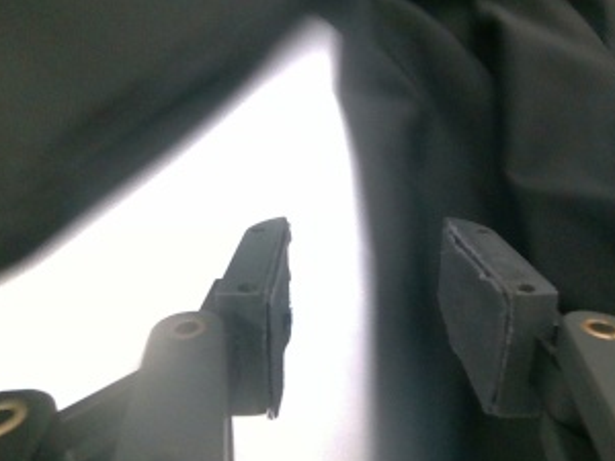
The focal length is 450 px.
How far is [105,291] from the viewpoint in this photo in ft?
0.41

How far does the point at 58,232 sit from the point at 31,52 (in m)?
0.08

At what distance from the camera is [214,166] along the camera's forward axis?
0.15m

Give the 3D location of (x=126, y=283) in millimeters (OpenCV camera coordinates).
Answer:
(-51, 15, 128)

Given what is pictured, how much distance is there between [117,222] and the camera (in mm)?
137

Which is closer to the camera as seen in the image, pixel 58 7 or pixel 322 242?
pixel 322 242

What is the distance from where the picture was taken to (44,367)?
0.383ft

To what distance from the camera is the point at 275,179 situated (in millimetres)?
146

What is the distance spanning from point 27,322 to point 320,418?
0.08 m

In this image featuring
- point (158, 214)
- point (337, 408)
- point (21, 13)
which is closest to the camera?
point (337, 408)

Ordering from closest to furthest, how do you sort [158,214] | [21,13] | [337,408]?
[337,408] → [158,214] → [21,13]

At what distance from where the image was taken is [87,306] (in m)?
0.12

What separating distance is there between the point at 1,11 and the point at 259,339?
0.588 ft

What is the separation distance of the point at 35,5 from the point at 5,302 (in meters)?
0.12

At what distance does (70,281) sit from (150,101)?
0.07 metres

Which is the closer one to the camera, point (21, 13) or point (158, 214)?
point (158, 214)

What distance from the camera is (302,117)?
0.516 ft

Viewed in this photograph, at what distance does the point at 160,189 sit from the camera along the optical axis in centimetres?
14.3

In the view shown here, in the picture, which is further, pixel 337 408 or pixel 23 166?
pixel 23 166

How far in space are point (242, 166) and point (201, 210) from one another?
0.79 inches

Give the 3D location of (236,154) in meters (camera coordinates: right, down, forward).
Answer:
(-0.023, -0.025, 0.150)

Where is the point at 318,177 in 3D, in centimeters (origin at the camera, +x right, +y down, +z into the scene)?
(0.4, -1.8, 14.6)

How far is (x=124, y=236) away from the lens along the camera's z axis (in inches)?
5.30
